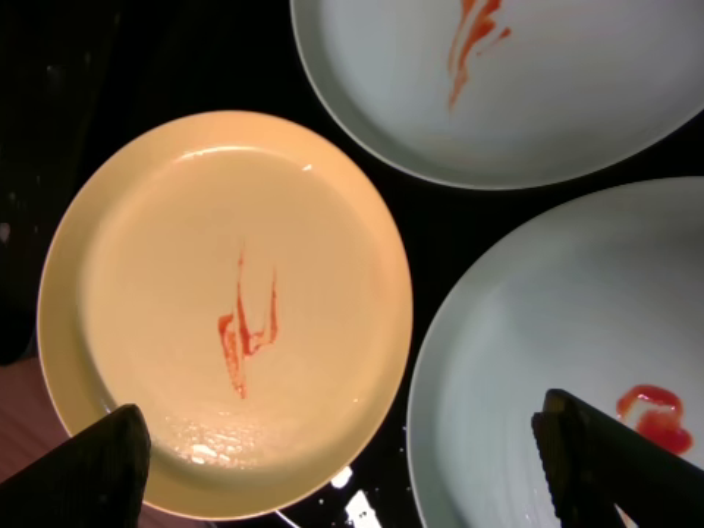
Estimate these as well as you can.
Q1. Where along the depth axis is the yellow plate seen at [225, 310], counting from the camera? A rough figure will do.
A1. 23 cm from the camera.

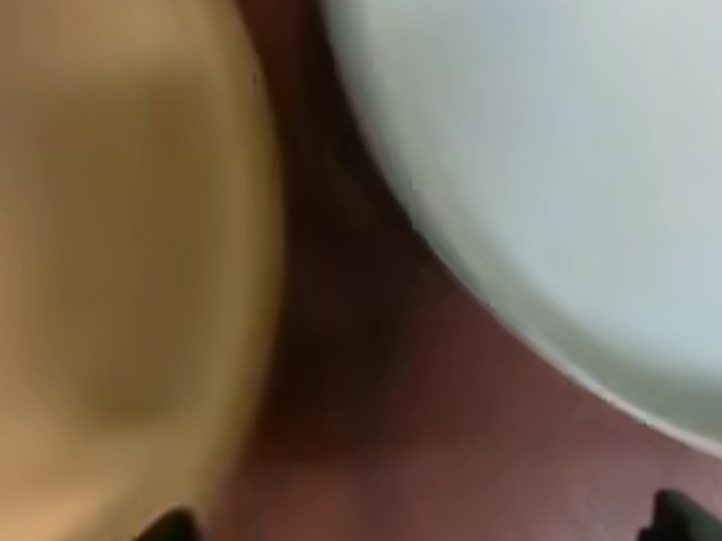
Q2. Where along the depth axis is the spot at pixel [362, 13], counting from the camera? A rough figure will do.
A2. 15 cm from the camera.

